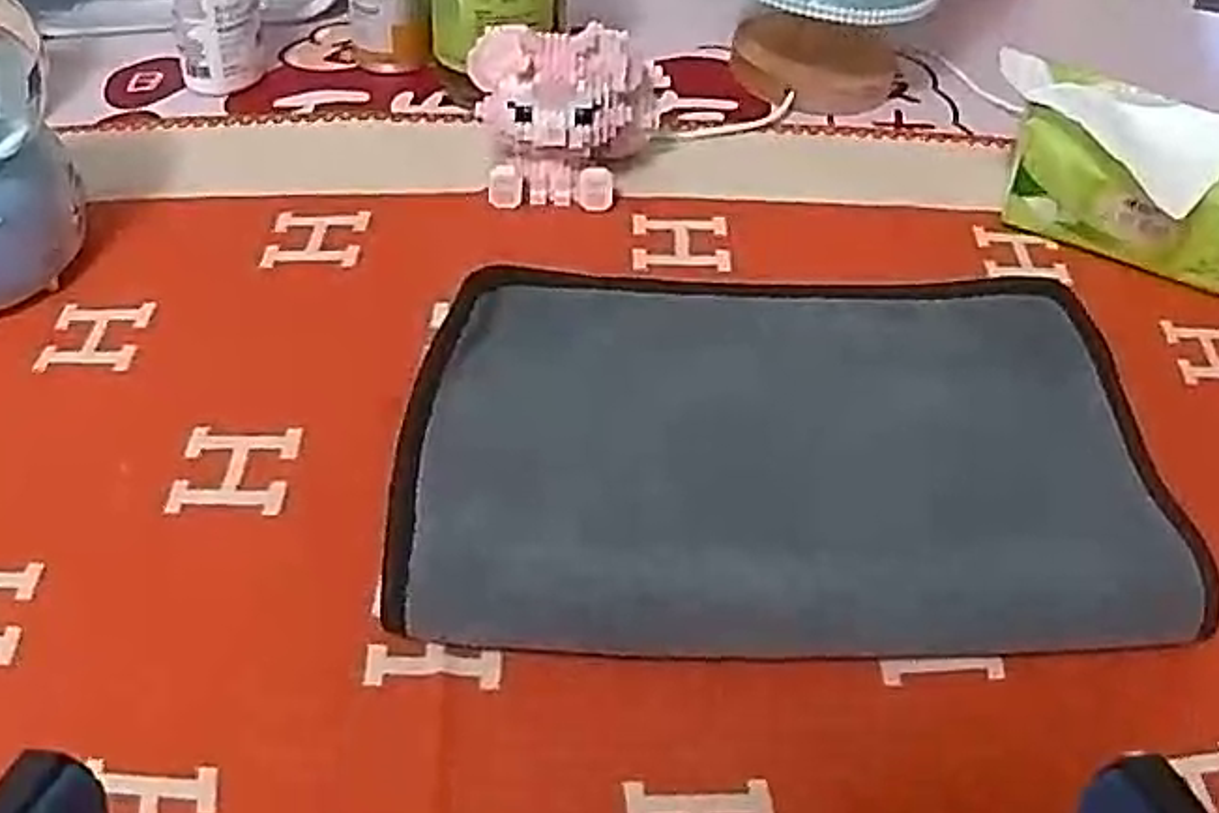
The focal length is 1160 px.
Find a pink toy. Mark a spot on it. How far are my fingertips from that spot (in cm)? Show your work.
Where the fingertips would meet: at (576, 738), depth ≈ 13.1 cm
Pink toy: at (570, 102), depth ≈ 52.8 cm
Ahead = object depth − fingertip depth = 52.8 − 13.1 = 39.7 cm
Right of the fingertips ≈ -0.4 cm
Down from the fingertips ≈ -19.2 cm
Distance = √(ahead² + right² + down²) = √(39.7² + (-0.4)² + (-19.2)²) = 44.1 cm
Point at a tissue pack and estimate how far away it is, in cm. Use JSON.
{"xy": [1070, 186], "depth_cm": 53.1}
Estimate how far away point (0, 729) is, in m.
0.351
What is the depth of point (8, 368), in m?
0.473
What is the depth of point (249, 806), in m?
0.339
